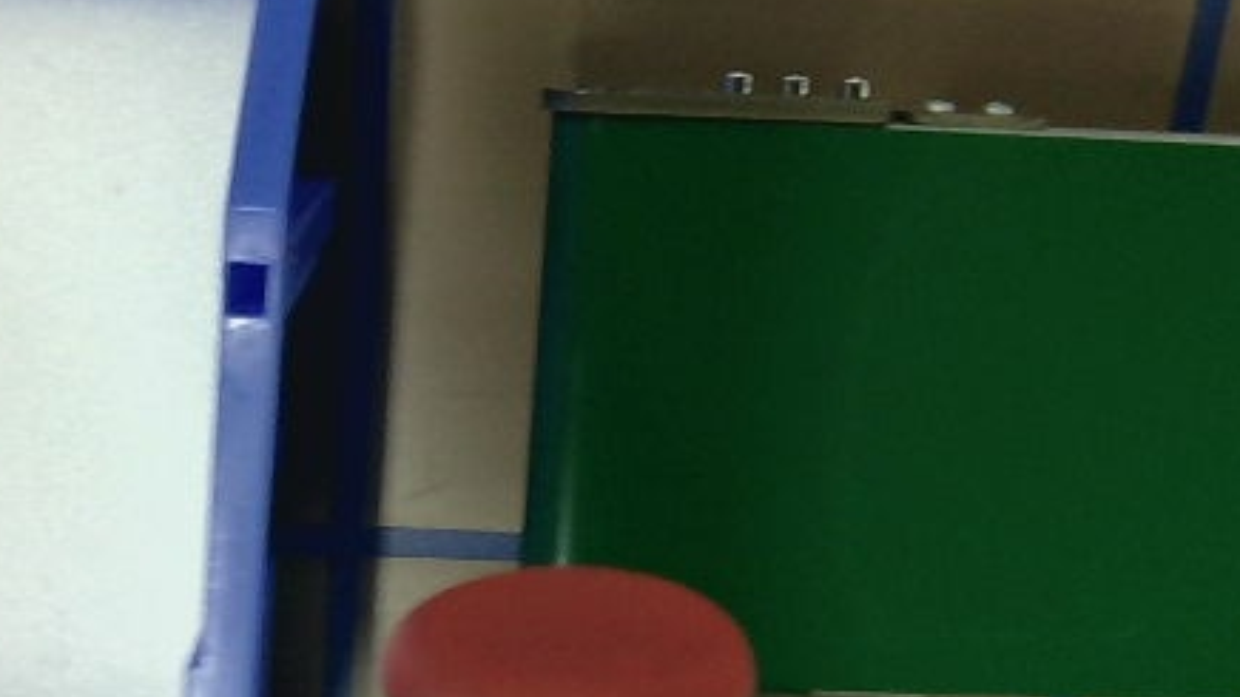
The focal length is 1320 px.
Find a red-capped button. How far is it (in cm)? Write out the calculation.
Location: (567, 678)
Edge pixels: (385, 678), (755, 678)
Apparent size = 755 − 385 = 370 px
Real size ≈ 4.1 cm
Distance from the camera = focal length × real size / apparent size = 1320 × 4.1 / 370 = 14.6 cm
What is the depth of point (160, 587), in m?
0.384
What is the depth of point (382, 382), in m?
0.403
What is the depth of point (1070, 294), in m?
0.331
